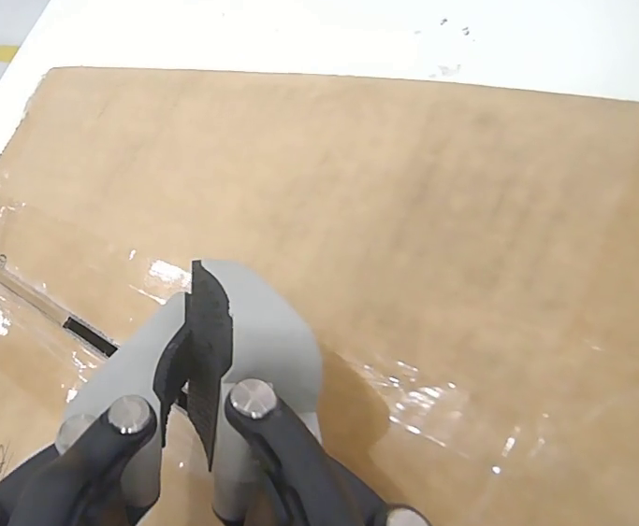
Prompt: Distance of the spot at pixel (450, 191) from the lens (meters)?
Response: 0.134 m

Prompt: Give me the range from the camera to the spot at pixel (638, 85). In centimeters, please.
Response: 30.7 cm

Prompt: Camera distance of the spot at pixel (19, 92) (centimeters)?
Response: 57.0 cm

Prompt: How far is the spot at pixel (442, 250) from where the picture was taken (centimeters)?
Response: 12.9 cm

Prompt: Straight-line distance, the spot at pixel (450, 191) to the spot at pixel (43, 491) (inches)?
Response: 4.7 in

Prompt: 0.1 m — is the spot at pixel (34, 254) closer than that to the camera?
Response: no

